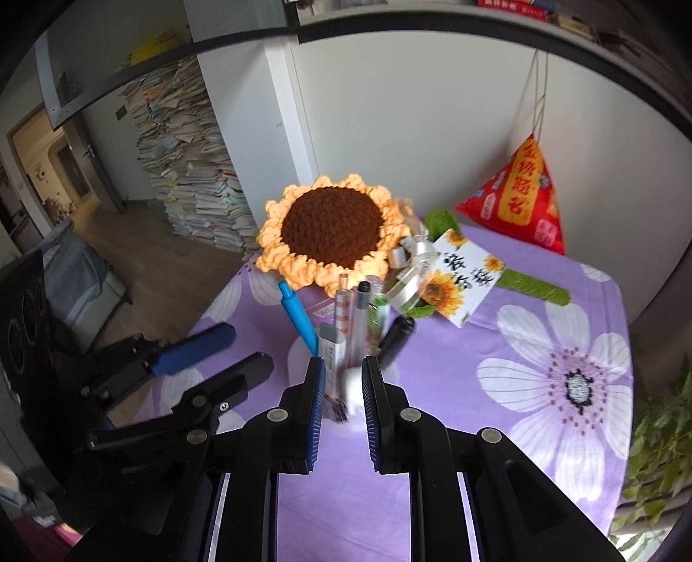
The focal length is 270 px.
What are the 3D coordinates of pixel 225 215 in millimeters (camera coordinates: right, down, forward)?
(-520, -349, 1054)

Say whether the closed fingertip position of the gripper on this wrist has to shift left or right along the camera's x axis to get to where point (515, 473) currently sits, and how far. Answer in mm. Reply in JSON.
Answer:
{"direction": "right", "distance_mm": 47}

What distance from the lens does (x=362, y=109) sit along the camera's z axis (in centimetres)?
47.2

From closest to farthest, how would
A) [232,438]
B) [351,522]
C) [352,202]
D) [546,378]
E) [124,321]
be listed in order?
[232,438] < [351,522] < [546,378] < [352,202] < [124,321]

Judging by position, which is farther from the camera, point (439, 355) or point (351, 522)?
point (439, 355)

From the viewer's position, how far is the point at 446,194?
0.550 metres

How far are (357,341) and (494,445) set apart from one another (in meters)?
0.112

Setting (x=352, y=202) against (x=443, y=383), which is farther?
(x=352, y=202)

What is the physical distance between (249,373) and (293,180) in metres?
0.619

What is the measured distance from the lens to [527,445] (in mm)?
180

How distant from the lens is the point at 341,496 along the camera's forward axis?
18.5 cm

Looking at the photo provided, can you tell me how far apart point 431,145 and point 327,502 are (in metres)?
0.609

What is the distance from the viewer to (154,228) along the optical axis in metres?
1.640

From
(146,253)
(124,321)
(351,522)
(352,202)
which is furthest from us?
(146,253)

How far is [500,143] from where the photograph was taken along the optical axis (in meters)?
0.395

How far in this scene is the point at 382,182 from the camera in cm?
60.2

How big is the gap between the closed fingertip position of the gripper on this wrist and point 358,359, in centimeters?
3.9

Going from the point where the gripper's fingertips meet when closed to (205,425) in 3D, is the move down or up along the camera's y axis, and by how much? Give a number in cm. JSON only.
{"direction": "down", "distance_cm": 1.8}

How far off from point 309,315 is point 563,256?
392 mm

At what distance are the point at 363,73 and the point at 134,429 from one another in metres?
0.614

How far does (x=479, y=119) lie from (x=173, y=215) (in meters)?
1.565

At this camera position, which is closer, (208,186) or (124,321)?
(208,186)

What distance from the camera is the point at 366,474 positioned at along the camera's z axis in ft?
0.643

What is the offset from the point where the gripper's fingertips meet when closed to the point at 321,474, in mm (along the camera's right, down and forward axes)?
(-21, 125, 70)

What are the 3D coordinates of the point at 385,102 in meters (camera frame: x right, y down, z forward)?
(0.086, -0.396, 0.439)

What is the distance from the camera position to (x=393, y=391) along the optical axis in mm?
94

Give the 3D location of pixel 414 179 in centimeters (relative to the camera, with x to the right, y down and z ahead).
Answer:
(16.4, -26.7, 55.7)
